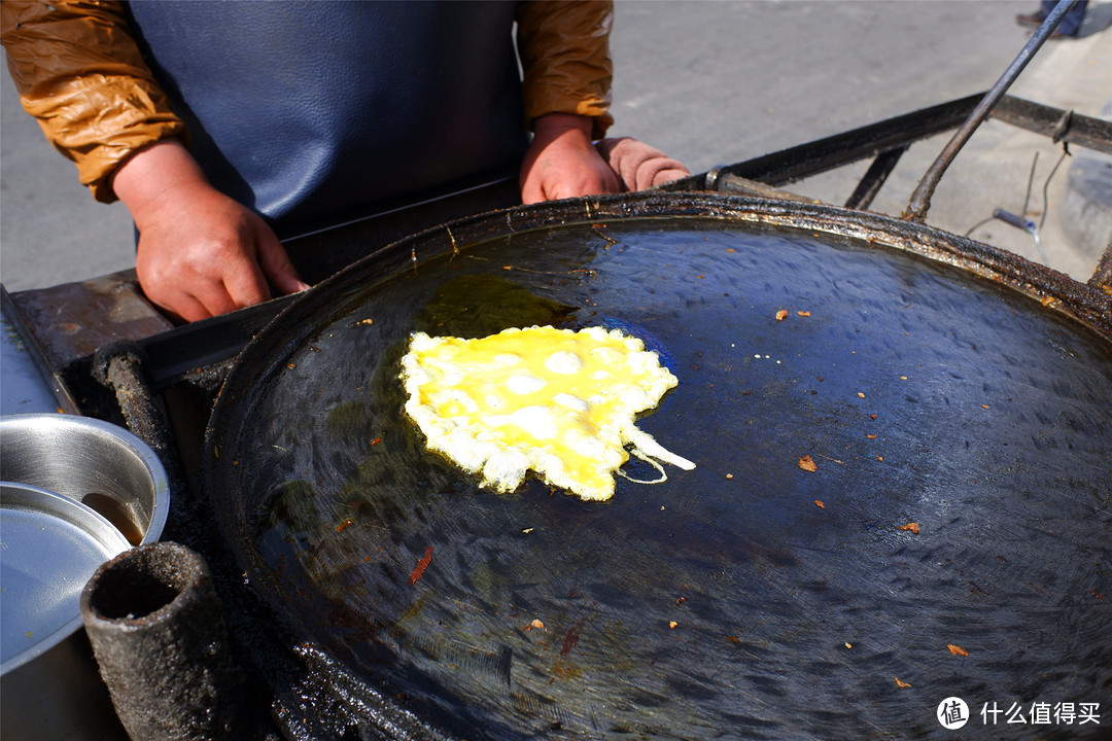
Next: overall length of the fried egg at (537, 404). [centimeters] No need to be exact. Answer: About 19 cm.
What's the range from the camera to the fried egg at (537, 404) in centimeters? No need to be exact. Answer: About 63 cm.
